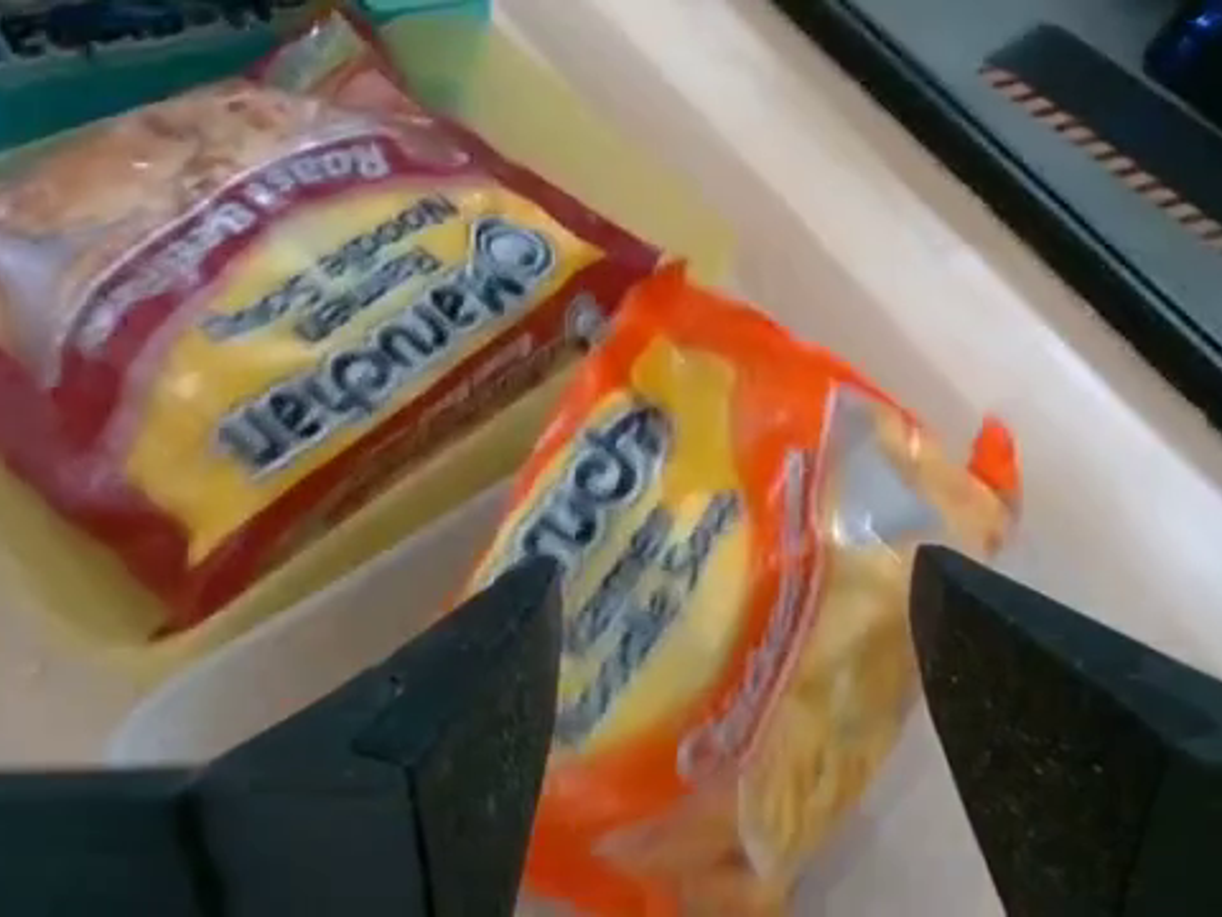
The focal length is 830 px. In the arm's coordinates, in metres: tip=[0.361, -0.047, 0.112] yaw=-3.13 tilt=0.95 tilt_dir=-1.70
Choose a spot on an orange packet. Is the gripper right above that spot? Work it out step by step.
Orange packet: at (709, 574)
Spot straight below the gripper: (634, 739)
Gap right in the picture ~ 0.013 m
Gap up in the picture ~ 0.032 m
Picture right, in the arm's axes = (cos(yaw), sin(yaw)) = (cos(-3.13), sin(-3.13)) = (-1.000, -0.012)
Picture up, in the arm's axes = (-sin(yaw), cos(yaw)) = (0.012, -1.000)
Move = gap right * picture right + gap up * picture up = 0.013 * (-1.000, -0.012) + 0.032 * (0.012, -1.000) = (-0.013, -0.032) m
New position = tip + move = (0.361, -0.047) + (-0.013, -0.032) = (0.348, -0.079) m
Distance to move = sqrt((-0.013)**2 + (-0.032)**2) = 0.035 m
Lined up (within 0.02 m)? 0.035 >= 0.02, so no
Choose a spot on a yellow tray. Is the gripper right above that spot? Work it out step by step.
Yellow tray: at (19, 551)
Spot straight below the gripper: (634, 739)
Gap right in the picture ~ -0.151 m
Gap up in the picture ~ 0.049 m
Picture right, in the arm's axes = (cos(yaw), sin(yaw)) = (cos(-3.13), sin(-3.13)) = (-1.000, -0.012)
Picture up, in the arm's axes = (-sin(yaw), cos(yaw)) = (0.012, -1.000)
Move = gap right * picture right + gap up * picture up = -0.151 * (-1.000, -0.012) + 0.049 * (0.012, -1.000) = (0.152, -0.047) m
New position = tip + move = (0.361, -0.047) + (0.152, -0.047) = (0.513, -0.094) m
Distance to move = sqrt(0.152**2 + (-0.047)**2) = 0.159 m
Lined up (within 0.02 m)? 0.159 >= 0.02, so no
